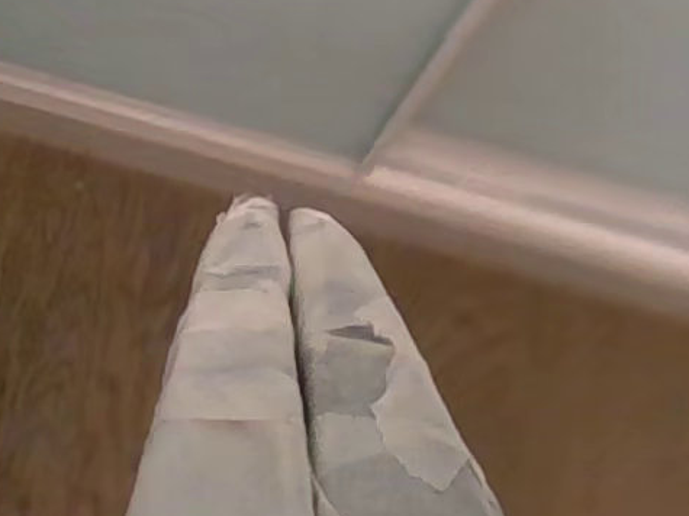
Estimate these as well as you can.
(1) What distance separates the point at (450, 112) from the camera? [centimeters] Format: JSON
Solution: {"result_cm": 66.1}
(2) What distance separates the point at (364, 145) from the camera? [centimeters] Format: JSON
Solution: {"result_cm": 72.2}
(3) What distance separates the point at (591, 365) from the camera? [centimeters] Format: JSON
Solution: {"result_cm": 84.8}
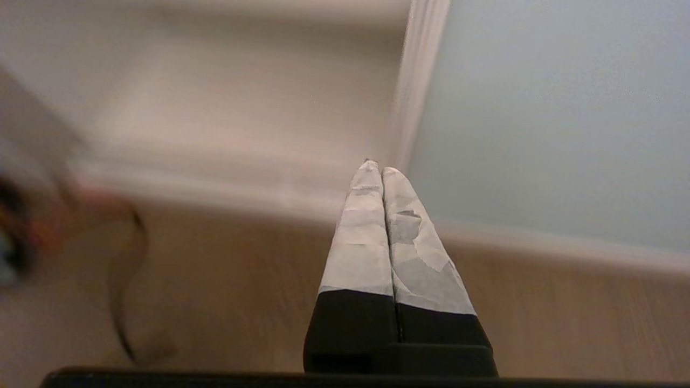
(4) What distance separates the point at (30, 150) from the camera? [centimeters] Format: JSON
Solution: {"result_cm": 74.0}
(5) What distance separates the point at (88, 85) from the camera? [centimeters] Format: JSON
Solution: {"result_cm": 83.1}
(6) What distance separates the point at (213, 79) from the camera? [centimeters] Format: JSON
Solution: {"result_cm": 99.6}
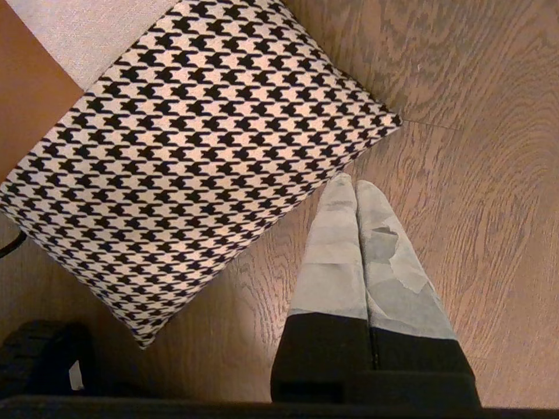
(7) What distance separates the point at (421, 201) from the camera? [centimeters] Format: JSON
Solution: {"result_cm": 50.5}
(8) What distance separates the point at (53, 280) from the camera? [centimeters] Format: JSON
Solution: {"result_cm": 57.5}
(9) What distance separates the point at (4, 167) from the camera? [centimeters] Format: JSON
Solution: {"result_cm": 41.0}
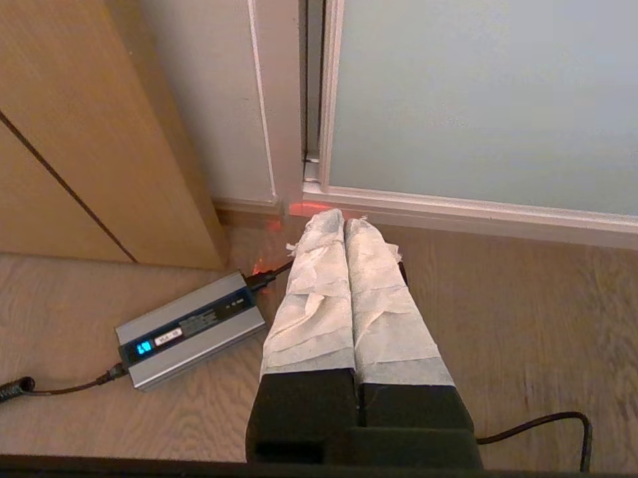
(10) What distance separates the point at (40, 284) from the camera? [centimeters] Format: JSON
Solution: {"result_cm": 74.5}
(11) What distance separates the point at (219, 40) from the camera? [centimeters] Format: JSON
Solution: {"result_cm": 45.1}
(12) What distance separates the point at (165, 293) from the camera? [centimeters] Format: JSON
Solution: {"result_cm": 75.0}
